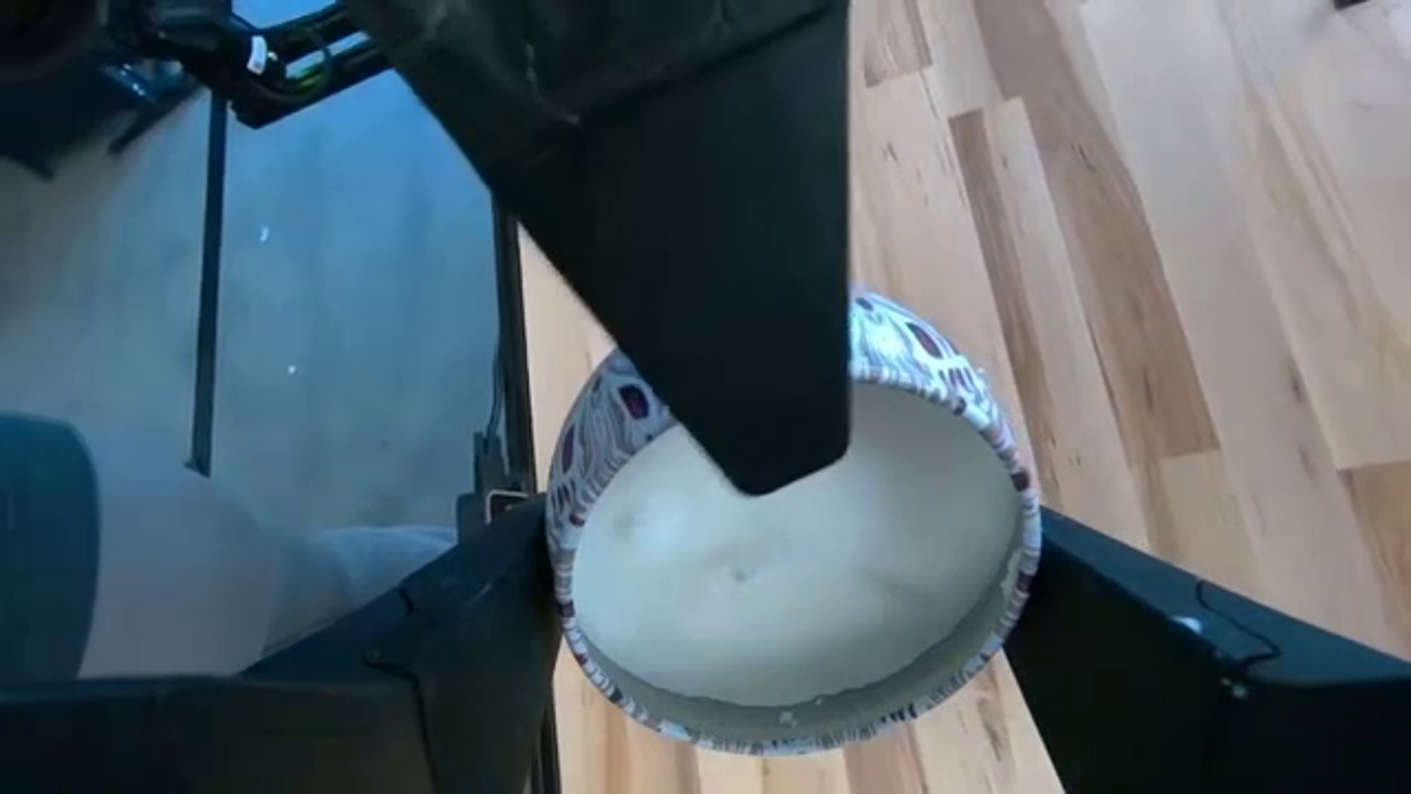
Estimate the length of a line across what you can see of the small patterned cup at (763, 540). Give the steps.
Physical span ≈ 6.0 cm
Edge pixels: (557, 589), (1033, 476)
Span in pixels = √((1033 - 557)² + (589 - 476)²) = 489 px
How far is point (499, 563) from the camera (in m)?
0.080
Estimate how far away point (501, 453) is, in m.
0.495
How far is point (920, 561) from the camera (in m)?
0.097
